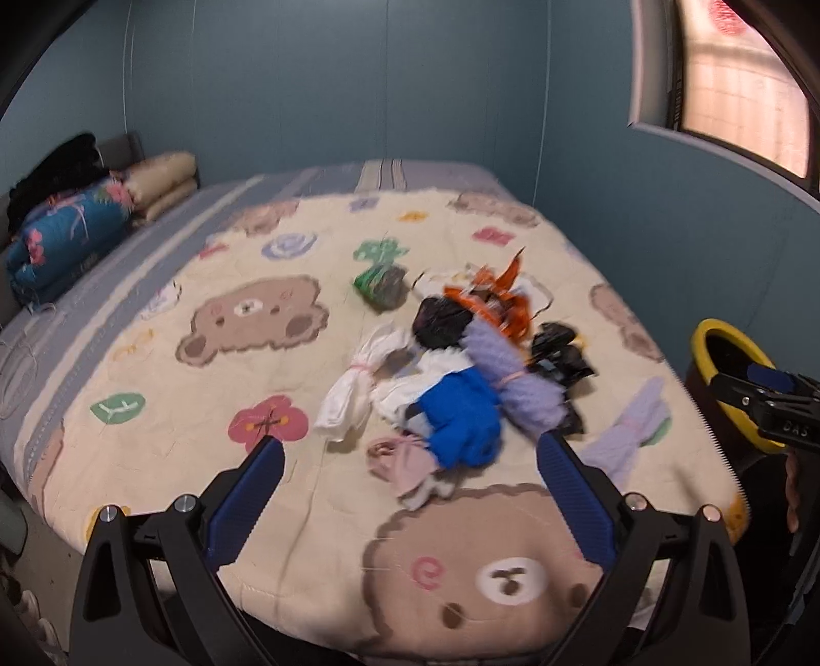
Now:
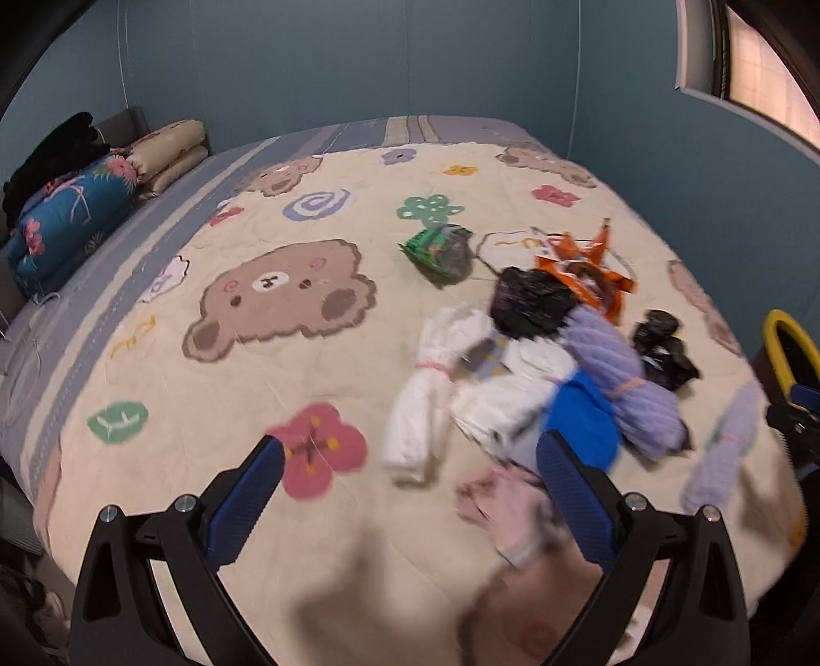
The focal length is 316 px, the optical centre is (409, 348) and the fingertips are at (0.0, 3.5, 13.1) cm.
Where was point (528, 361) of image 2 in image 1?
[436, 364]
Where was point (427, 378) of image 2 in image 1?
[353, 374]
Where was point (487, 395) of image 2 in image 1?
[398, 387]
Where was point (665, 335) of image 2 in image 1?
[560, 342]
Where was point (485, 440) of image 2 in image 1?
[391, 417]
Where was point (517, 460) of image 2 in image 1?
[411, 430]
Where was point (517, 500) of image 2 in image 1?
[411, 459]
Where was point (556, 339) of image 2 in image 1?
[462, 348]
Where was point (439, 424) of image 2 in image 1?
[359, 406]
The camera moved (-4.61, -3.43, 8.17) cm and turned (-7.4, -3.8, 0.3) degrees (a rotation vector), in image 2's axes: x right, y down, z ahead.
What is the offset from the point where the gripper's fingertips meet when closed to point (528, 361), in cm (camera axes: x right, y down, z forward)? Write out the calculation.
In image 1: (436, 364)
Lens distortion: too large to triangulate
Depth by eye: about 23.9 cm
Right of the camera: about 9.5 cm
Down from the camera: about 1.1 cm
Offset = (right, down, depth) - fingertips = (9.5, 1.1, 23.9) - (0.0, 3.5, 13.1) = (9.5, -2.4, 10.8) cm
Between the fingers? no
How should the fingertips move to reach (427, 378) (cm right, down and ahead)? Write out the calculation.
In image 1: (353, 374)
Lens distortion: small
Without the rotation = (353, 374) rotated by (7.4, 3.8, -0.3) degrees = (375, 333)
Parallax in x = 375 - 427 = -52 px
Pixels from centre = 375 - 409 = -34 px
Depth = (focal length * move right - pixels from centre * move ahead) / parallax = (316 * (-4.61) - (-34) * 8.17) / (-52) = (-1456.76 - (-277.78)) / (-52) = -1178.98 / (-52) = 22.7 cm
Right of the camera = (x - centre x) * depth / focal length = (427 - 409) * 22.7 / 316 = 1.3 cm
Down from the camera = (y - centre y) * depth / focal length = (378 - 348) * 22.7 / 316 = 2.2 cm
Offset = (right, down, depth) - fingertips = (1.3, 2.2, 22.7) - (0.0, 3.5, 13.1) = (1.3, -1.3, 9.6) cm
Between the fingers? no
